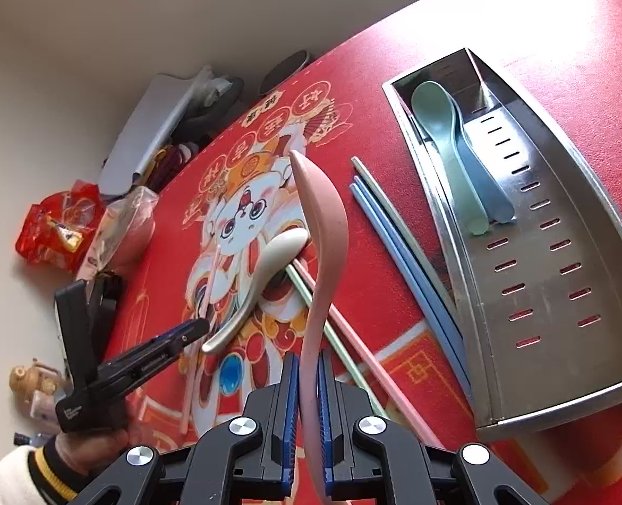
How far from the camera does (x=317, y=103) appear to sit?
42.0 centimetres

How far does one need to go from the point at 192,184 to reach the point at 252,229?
29.9cm

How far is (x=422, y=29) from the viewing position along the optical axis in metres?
0.358

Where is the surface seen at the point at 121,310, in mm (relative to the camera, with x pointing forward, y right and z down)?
(565, -374, 106)

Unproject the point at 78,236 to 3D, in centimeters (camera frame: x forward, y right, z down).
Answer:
(69.0, -59.5, -5.6)

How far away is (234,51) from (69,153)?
72.3 centimetres

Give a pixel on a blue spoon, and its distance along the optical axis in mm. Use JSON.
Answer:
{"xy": [479, 166], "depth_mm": 186}

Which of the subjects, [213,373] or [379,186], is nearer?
[379,186]

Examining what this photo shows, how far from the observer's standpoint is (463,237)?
193 millimetres

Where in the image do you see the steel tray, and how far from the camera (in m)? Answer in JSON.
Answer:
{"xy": [572, 304], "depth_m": 0.130}

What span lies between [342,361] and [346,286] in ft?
0.191

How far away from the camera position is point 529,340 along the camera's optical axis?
0.457ft

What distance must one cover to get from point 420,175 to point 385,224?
0.184 feet

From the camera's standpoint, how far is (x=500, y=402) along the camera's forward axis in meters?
0.133

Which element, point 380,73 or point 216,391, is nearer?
point 216,391

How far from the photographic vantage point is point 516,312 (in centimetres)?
15.1

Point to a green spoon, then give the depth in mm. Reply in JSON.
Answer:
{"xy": [444, 144], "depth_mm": 210}

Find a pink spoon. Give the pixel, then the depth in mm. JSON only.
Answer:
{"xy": [324, 255], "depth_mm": 111}

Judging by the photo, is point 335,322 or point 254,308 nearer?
point 335,322

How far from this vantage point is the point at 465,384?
14.9cm

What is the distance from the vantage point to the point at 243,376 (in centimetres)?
26.3
